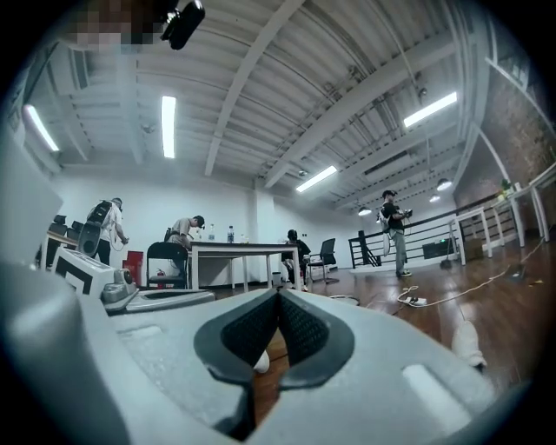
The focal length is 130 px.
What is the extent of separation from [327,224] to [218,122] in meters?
4.81

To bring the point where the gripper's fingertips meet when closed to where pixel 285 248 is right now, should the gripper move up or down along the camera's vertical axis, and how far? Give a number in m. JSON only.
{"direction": "down", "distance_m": 0.247}

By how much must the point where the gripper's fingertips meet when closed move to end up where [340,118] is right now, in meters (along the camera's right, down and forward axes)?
(1.018, -1.780, 1.614)

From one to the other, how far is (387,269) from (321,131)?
11.047ft

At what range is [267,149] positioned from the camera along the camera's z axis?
8.890 feet

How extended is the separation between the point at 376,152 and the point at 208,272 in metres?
4.99

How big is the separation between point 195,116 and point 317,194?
401.4 cm

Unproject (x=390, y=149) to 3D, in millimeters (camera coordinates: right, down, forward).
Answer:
(2777, -1849, 2449)

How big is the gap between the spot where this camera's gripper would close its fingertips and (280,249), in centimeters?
138.2

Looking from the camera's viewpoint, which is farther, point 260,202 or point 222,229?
point 260,202

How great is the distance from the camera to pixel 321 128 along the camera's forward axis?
6.608ft

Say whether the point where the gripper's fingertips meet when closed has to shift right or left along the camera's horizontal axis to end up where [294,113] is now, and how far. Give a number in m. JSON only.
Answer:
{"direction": "right", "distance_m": 0.273}

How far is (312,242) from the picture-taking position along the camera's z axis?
4.45 m

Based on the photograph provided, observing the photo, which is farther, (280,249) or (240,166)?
(240,166)

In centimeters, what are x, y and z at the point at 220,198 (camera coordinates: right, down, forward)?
(-147.6, -59.0, 303.5)

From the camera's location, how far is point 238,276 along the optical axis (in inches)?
109.65

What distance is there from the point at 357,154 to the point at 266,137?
7.826ft

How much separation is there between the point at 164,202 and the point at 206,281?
194.2cm

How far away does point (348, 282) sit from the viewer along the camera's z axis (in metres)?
2.28

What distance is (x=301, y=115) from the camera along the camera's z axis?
1972 millimetres

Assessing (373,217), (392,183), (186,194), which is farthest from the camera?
(373,217)

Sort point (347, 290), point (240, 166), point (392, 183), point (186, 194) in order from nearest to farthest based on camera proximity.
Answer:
1. point (347, 290)
2. point (186, 194)
3. point (240, 166)
4. point (392, 183)

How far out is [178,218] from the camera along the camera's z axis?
242.3 cm

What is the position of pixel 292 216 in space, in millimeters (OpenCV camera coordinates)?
(398, -183, 4219)

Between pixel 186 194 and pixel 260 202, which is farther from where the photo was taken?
pixel 260 202

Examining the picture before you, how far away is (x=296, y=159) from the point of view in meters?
2.73

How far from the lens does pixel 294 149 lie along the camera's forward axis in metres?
2.60
